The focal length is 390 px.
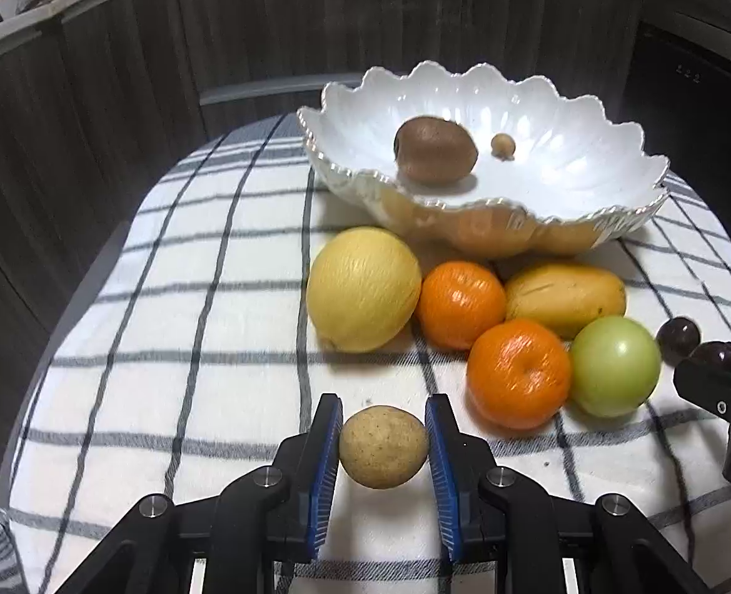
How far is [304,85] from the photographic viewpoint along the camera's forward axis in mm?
746

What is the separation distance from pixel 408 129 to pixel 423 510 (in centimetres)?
24.6

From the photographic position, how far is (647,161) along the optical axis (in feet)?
0.748

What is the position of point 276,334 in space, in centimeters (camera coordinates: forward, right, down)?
(20.7, -4.9, 2.1)

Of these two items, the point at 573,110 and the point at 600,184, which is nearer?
the point at 600,184

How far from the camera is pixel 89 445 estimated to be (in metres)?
0.157

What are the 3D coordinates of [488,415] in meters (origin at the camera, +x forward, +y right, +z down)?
(0.151, 0.052, 0.050)

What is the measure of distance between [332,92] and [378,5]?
517mm

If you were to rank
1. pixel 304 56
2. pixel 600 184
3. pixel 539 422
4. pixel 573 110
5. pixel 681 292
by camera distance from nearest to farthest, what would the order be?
1. pixel 539 422
2. pixel 681 292
3. pixel 600 184
4. pixel 573 110
5. pixel 304 56

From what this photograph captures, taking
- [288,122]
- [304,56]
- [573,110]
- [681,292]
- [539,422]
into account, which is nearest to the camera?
[539,422]

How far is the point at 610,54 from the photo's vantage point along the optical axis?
2.020ft

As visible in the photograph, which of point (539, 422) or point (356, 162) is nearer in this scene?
point (539, 422)

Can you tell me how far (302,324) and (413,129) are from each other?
163mm

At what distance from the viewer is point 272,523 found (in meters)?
0.065

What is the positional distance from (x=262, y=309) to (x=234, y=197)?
0.138 metres

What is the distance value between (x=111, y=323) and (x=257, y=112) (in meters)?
0.733

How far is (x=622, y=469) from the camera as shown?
0.455 feet

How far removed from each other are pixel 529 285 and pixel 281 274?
0.149 metres

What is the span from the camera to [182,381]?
0.187m

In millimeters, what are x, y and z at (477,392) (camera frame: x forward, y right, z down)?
(152, 46, 40)

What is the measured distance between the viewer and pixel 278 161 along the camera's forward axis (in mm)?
349

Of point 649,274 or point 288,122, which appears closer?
point 649,274

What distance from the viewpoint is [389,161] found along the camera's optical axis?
320 millimetres
